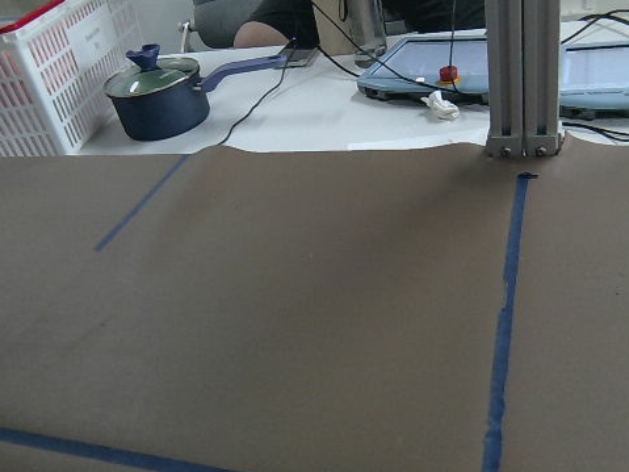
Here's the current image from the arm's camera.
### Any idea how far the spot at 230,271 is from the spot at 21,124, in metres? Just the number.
0.65

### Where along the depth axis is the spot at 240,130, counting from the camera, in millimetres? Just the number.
1043

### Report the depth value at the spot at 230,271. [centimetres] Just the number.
54

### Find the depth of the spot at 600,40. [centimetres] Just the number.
103

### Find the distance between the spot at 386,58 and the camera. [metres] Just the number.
1.08

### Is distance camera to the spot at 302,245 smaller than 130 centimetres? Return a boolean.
true

